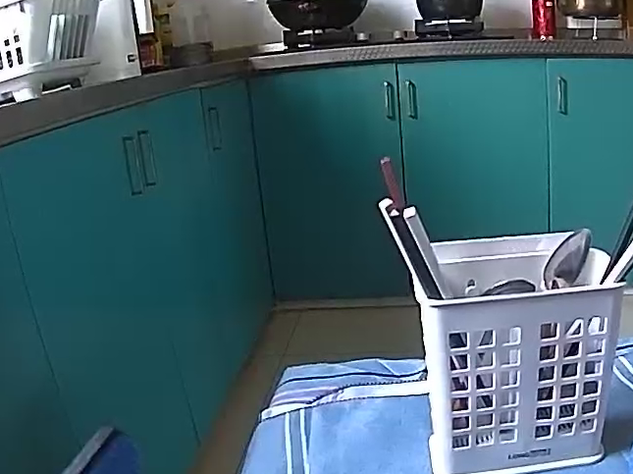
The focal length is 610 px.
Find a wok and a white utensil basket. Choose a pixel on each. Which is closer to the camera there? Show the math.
Wok: pixel (320, 3), depth ≈ 171.0 cm
White utensil basket: pixel (521, 393), depth ≈ 42.2 cm
Comparison: 42.2 < 171.0
Closer: white utensil basket
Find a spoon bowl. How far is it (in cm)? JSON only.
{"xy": [570, 258], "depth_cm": 45.2}
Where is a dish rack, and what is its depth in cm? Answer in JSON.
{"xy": [1, 47], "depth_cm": 78.6}
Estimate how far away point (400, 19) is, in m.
2.058
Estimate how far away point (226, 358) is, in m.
1.426
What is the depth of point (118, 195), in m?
0.931
